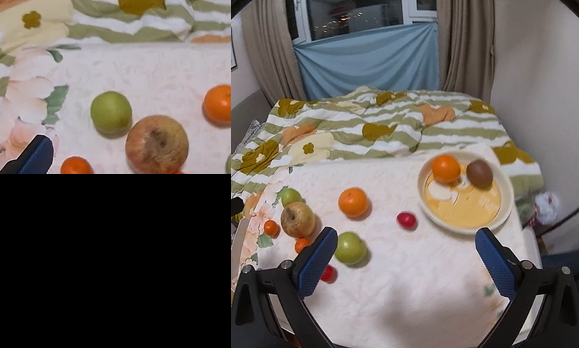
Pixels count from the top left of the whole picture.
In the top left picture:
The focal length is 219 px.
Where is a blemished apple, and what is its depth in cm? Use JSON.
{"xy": [157, 146], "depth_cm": 21.7}
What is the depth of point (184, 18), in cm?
65.7
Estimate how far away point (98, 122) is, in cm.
25.3
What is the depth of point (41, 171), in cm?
9.0
